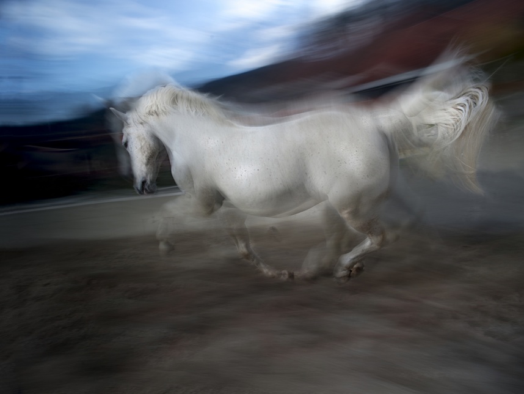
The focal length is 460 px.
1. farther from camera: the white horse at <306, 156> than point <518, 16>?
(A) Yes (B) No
(B)
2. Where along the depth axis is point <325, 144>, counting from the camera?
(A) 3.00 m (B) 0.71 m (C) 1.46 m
(A)
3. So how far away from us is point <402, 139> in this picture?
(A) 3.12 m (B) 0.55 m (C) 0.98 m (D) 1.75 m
(A)
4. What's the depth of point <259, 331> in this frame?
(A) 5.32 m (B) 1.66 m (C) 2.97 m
(C)
